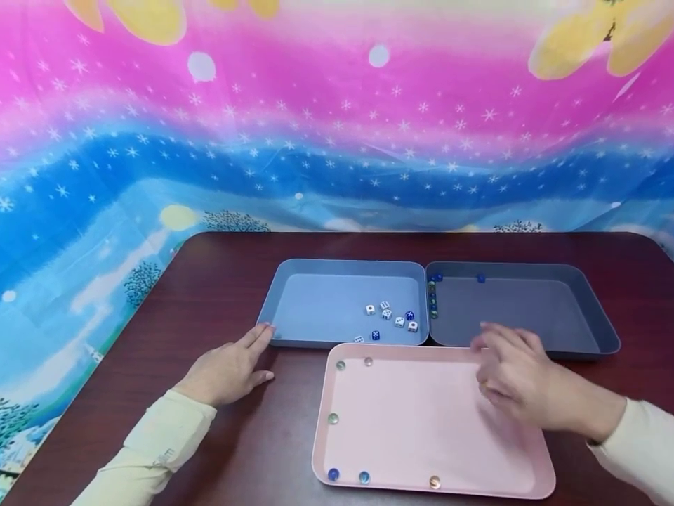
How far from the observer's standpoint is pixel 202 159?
585mm

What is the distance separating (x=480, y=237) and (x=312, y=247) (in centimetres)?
39.2

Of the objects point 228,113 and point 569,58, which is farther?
point 228,113

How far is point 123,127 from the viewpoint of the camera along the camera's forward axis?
0.58 metres

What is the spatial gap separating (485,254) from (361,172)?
0.39 m

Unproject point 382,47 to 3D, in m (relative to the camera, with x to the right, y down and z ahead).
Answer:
(0.059, -0.296, 0.423)

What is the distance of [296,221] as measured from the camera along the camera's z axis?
71.7 centimetres

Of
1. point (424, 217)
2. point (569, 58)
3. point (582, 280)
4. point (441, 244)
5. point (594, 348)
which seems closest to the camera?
point (569, 58)

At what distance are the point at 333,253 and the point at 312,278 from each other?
0.19 meters

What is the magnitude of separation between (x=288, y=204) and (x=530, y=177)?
0.45m

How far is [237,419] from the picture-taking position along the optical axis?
1.519 feet

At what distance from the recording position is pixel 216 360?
42.4 centimetres

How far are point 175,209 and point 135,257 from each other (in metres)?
0.17

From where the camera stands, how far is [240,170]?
58.4 centimetres

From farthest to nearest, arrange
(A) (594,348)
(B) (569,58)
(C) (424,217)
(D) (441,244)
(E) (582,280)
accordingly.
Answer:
(D) (441,244), (C) (424,217), (E) (582,280), (A) (594,348), (B) (569,58)

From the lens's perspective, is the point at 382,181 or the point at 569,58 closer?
the point at 569,58

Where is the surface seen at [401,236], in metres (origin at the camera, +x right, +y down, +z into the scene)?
(0.152, -0.043, 0.767)

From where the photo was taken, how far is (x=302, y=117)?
0.53 metres

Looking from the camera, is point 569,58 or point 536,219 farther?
point 536,219

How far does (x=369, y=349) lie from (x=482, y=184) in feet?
1.19

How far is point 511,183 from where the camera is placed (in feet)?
1.83

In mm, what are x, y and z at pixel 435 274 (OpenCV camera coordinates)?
(184, 45, 605)

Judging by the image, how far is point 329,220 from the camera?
702mm
